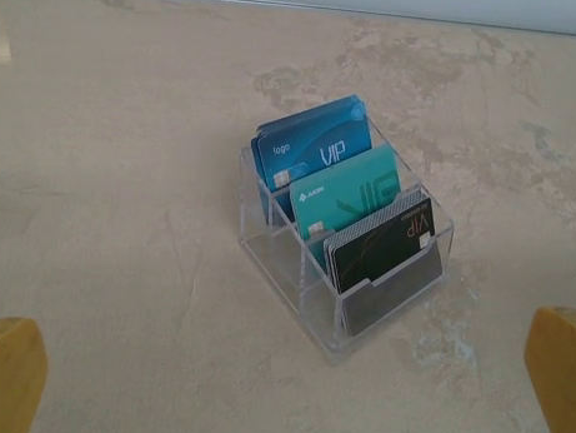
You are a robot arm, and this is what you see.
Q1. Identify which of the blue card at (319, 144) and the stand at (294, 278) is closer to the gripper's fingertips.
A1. The stand.

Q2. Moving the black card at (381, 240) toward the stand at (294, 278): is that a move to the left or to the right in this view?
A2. Left.

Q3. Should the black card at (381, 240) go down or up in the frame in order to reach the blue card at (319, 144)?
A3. Up.

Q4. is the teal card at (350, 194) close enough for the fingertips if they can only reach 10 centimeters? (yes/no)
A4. No.

